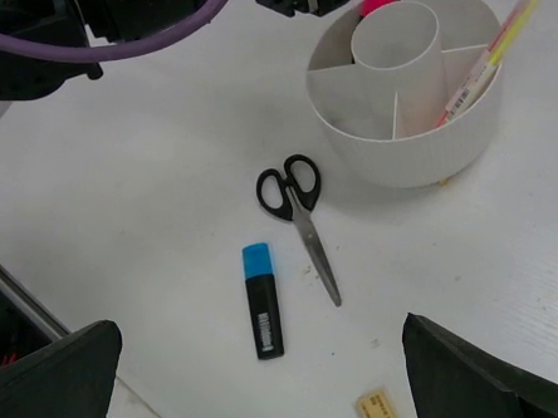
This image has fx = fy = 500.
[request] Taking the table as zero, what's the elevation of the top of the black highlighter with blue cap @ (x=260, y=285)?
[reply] It reaches 15 mm.
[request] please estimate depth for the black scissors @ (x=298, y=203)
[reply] Close to 466 mm.
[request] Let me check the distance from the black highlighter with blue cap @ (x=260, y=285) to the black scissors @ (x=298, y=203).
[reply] Just about 87 mm.
